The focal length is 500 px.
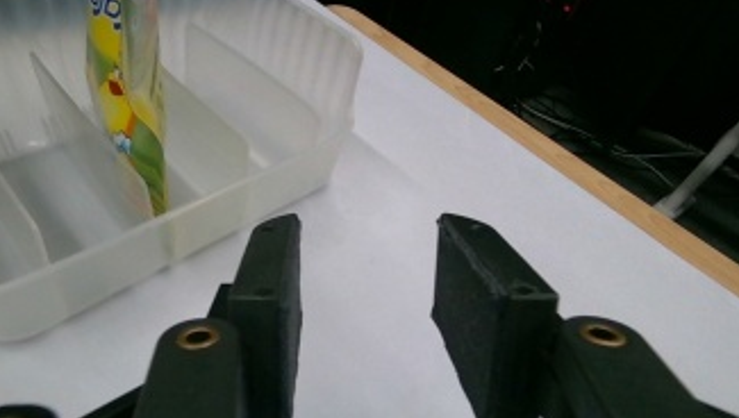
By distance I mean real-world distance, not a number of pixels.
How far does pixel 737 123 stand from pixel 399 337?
5.163 ft

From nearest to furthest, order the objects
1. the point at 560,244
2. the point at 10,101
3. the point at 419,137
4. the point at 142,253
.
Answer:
the point at 142,253
the point at 10,101
the point at 560,244
the point at 419,137

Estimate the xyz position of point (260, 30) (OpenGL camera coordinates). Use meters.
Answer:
(-0.075, 0.122, -0.335)

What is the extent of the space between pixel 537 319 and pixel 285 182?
0.222 meters

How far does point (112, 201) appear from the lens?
0.863 ft

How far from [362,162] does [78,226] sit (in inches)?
7.50

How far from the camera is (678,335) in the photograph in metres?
0.314

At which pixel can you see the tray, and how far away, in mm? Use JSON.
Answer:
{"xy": [221, 191], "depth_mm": 236}

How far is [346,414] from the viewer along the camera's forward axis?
0.223 m

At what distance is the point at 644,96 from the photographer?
5.314 ft

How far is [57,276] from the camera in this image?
0.186 meters

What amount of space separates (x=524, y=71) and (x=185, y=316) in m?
1.831

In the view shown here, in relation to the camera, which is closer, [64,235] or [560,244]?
[64,235]

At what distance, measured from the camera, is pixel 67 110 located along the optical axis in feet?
0.829

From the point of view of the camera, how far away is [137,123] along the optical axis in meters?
0.200

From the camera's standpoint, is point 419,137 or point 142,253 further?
point 419,137

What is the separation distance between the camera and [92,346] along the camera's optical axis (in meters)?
0.213

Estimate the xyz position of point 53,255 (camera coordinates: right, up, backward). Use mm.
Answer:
(-163, -24, -241)
